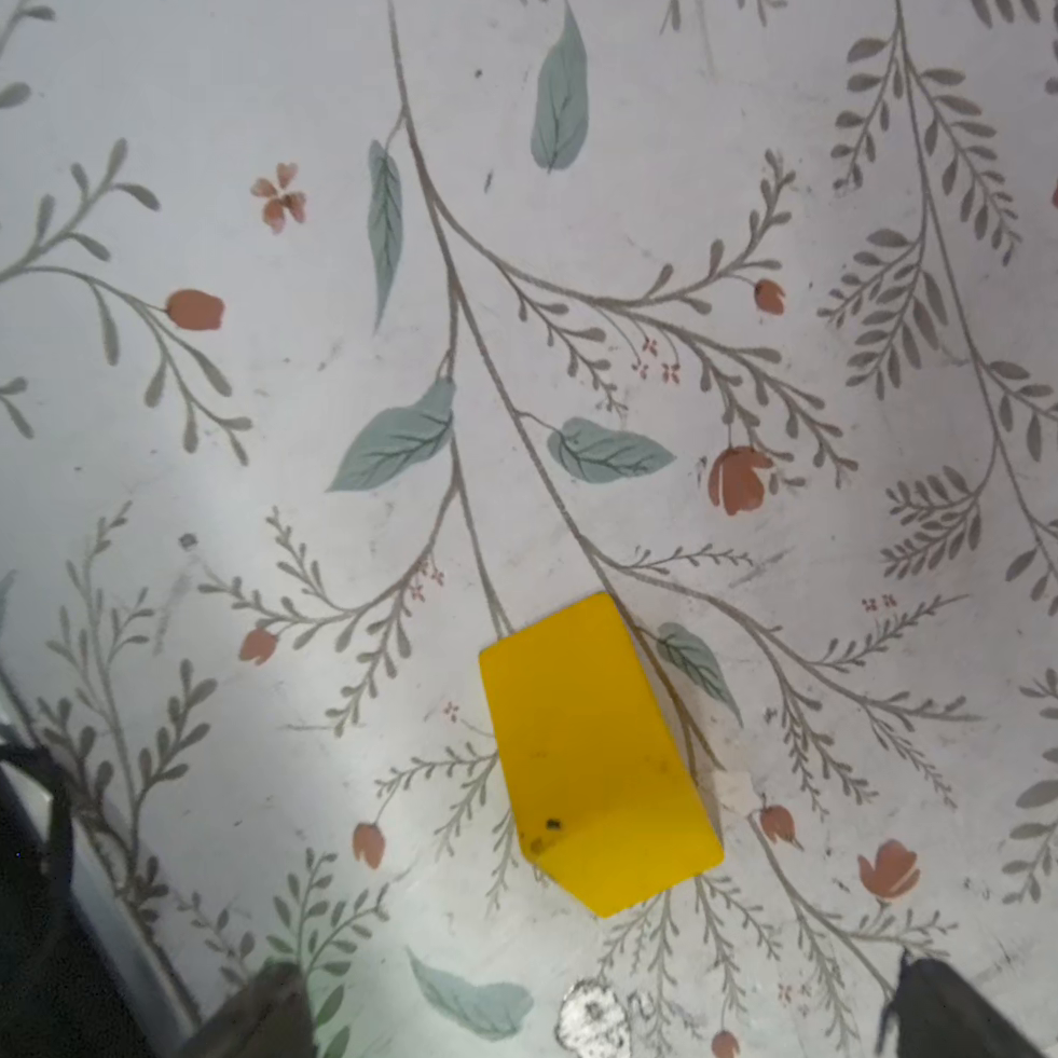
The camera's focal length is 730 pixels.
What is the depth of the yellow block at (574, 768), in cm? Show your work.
True size ≈ 2.9 cm
Edge pixels: (509, 801), (666, 724)
Size in the image = √((666 - 509)² + (801 - 724)²) = 175 px
Distance = focal length · true size / size in the image = 730 · 2.9 / 175 = 12.1 cm
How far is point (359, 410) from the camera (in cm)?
14.1
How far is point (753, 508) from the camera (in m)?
0.143
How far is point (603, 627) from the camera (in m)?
0.139
